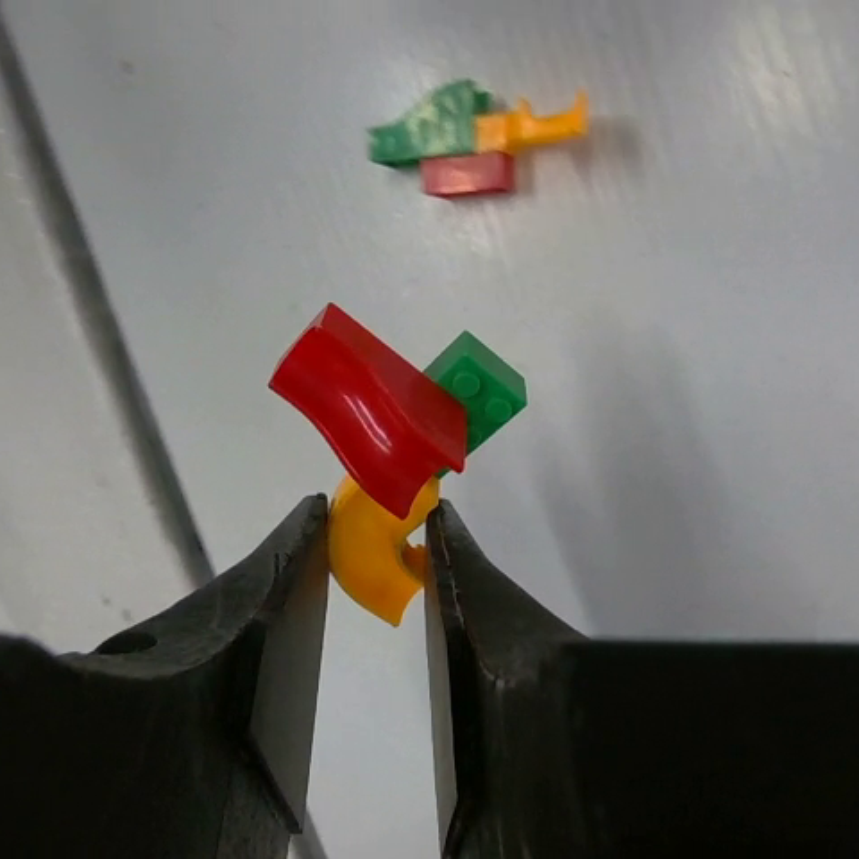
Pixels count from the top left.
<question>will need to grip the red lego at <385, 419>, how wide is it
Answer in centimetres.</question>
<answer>2.0 centimetres</answer>
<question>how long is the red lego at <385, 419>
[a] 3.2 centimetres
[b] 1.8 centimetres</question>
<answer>a</answer>
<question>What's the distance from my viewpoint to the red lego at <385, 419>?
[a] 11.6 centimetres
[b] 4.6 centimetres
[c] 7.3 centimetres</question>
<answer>a</answer>
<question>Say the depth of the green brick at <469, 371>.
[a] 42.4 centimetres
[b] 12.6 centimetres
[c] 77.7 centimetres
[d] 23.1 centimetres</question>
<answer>b</answer>
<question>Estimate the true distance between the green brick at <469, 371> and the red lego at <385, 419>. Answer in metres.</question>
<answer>0.020 metres</answer>
